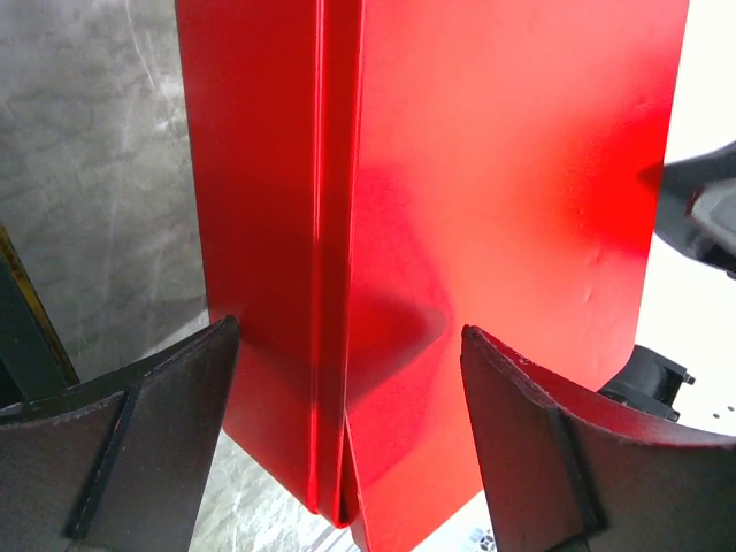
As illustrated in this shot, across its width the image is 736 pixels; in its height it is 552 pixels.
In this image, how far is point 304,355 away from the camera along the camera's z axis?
0.132 meters

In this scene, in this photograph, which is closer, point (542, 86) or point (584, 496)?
point (584, 496)

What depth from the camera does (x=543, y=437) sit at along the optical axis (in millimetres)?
80

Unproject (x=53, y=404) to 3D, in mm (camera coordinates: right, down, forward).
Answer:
(-54, 22, 77)

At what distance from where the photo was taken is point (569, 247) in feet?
0.658

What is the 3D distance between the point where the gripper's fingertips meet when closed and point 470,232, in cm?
5.3

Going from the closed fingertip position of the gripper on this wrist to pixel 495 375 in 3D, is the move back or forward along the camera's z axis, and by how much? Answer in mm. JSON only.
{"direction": "back", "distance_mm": 39}

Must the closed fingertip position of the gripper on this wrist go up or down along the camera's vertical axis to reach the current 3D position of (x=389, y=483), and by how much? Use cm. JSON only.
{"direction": "down", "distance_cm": 5.6}

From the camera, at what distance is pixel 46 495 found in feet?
0.206

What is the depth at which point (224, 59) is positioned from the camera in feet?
0.373

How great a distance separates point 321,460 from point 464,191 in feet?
0.325

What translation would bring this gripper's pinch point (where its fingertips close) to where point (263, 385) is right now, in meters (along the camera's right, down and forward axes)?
(-0.029, 0.019, 0.003)

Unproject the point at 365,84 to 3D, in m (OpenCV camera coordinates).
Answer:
(0.000, -0.043, 0.099)

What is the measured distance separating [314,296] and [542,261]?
0.110 metres

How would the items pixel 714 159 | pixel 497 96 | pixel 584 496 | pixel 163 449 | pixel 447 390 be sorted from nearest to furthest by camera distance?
1. pixel 584 496
2. pixel 163 449
3. pixel 497 96
4. pixel 447 390
5. pixel 714 159

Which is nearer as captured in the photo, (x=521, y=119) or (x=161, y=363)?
(x=161, y=363)

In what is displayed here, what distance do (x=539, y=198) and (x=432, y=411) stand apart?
0.091 metres

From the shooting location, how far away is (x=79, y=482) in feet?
0.227

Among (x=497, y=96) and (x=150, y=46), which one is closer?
(x=150, y=46)

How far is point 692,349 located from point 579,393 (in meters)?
0.783

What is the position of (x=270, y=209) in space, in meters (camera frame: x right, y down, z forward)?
(-0.026, -0.019, 0.122)

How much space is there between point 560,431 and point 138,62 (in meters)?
0.129

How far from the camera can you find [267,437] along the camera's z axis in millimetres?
163

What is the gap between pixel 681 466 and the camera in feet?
0.150

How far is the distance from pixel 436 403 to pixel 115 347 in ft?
0.363

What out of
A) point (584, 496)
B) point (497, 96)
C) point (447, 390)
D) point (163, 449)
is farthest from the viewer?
point (447, 390)

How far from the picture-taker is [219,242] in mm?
142
